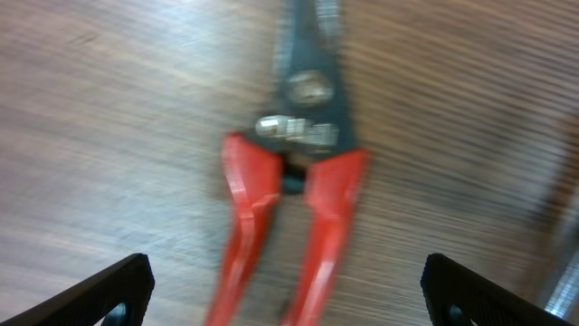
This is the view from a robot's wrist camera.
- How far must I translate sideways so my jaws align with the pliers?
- 0.2 inches right, roughly.
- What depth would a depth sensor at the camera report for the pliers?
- About 4.1 inches from the camera.
